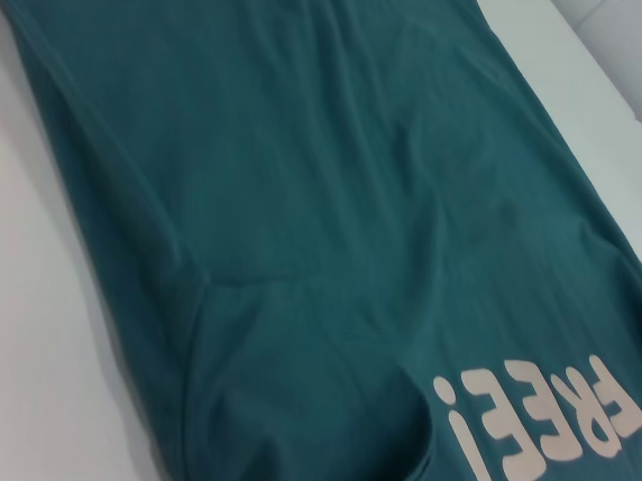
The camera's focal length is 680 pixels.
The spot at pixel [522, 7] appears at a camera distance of 34.6 inches.
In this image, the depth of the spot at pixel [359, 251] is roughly 13.2 inches.
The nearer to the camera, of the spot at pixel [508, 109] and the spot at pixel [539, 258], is the spot at pixel [539, 258].
